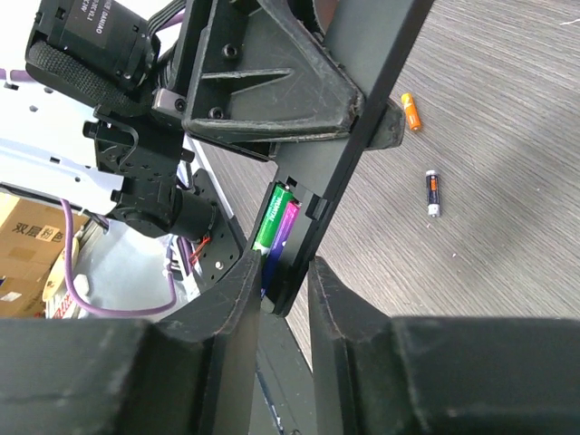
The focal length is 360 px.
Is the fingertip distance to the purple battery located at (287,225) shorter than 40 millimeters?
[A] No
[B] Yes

[B] Yes

